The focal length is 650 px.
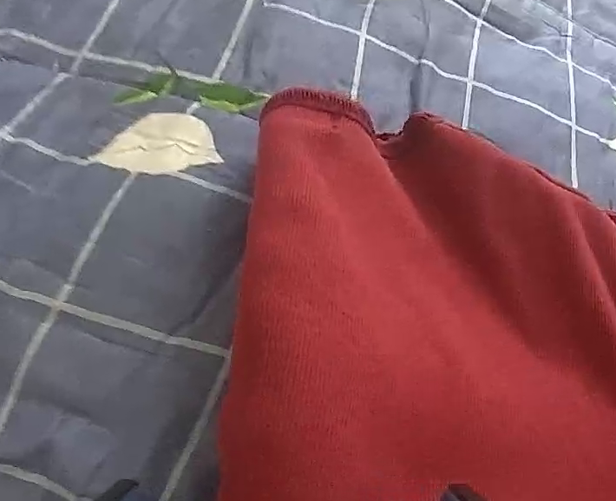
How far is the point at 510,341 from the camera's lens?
0.717ft

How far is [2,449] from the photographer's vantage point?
192 mm

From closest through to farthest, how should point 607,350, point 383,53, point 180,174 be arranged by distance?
point 607,350
point 180,174
point 383,53

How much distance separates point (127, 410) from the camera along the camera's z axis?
0.691ft

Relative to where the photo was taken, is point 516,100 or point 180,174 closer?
point 180,174

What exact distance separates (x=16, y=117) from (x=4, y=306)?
9.0 centimetres

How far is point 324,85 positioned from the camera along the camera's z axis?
1.024 ft

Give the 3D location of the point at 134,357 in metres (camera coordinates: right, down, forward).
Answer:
(-0.061, 0.037, 0.221)

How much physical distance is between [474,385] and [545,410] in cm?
3.1

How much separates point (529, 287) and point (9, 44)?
0.833 feet

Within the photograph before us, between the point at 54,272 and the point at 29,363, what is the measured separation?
37 millimetres

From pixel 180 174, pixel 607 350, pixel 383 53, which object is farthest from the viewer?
pixel 383 53

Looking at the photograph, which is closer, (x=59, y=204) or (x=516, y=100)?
(x=59, y=204)

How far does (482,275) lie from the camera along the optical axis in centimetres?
23.1

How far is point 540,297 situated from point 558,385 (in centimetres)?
3.4

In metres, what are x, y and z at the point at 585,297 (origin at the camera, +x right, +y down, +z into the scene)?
(0.104, 0.015, 0.230)

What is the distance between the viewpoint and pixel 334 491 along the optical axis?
0.155 m

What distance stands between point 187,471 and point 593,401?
0.146 meters

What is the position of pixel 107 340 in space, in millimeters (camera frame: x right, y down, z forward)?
(-71, 31, 221)

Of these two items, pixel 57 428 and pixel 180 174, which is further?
pixel 180 174

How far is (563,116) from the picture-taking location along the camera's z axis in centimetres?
35.8

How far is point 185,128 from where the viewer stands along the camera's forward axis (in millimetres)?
278

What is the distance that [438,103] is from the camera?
0.331 meters
